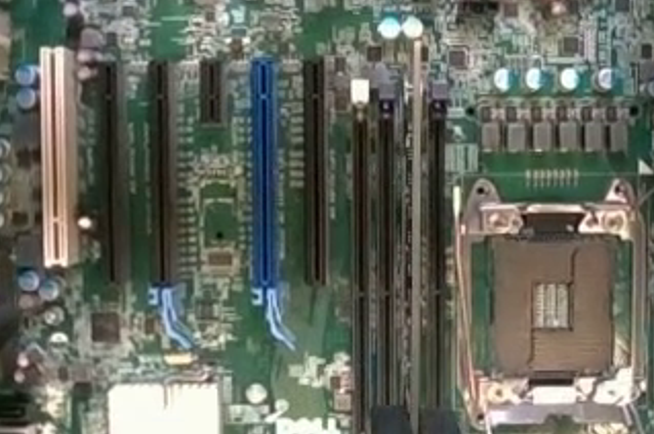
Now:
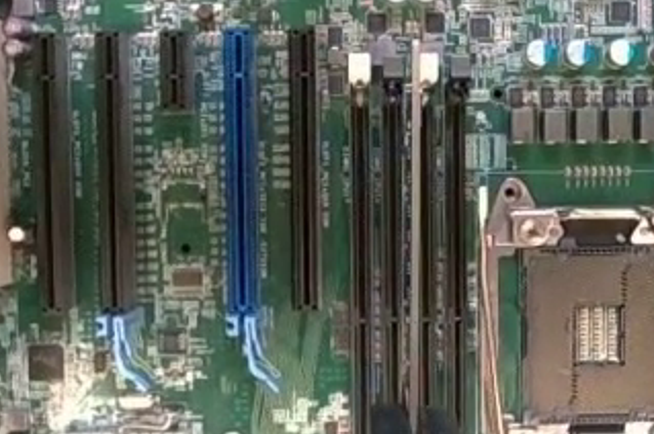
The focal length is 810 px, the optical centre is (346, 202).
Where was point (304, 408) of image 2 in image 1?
[314, 364]
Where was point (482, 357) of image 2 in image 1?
[458, 323]
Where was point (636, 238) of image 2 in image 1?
[582, 228]
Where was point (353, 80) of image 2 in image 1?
[355, 101]
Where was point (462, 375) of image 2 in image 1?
[441, 338]
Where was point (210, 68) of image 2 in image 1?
[239, 89]
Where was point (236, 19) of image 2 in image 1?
[261, 50]
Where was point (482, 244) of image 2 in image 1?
[457, 233]
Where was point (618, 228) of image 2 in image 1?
[567, 220]
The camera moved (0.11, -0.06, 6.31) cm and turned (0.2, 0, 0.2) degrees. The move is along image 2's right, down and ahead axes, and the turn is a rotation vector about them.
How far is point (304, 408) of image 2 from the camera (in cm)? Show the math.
In image 1: (314, 364)
Lens distortion: small
Corrected for the turn = (314, 364) rotated by (-0.2, 0, -0.2) degrees = (315, 367)
Shift in y = 367 - 408 = -41 px
Pixels from centre = 367 - 202 = 165 px
Depth = (focal length × move down - pixels from centre × move ahead) / shift = (810 × (-0.06) - 165 × 6.31) / (-41) = (-48.6 - 1041.15) / (-41) = -1089.75 / (-41) = 26.6 cm
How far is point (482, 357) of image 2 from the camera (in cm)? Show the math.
In image 1: (458, 323)
Lens distortion: small
Corrected for the turn = (458, 323) rotated by (-0.2, 0, -0.2) degrees = (458, 326)
Shift in y = 326 - 357 = -31 px
Pixels from centre = 326 - 202 = 124 px
Depth = (focal length × move down - pixels from centre × move ahead) / shift = (810 × (-0.06) - 124 × 6.31) / (-31) = (-48.6 - 782.44) / (-31) = -831.04 / (-31) = 26.8 cm
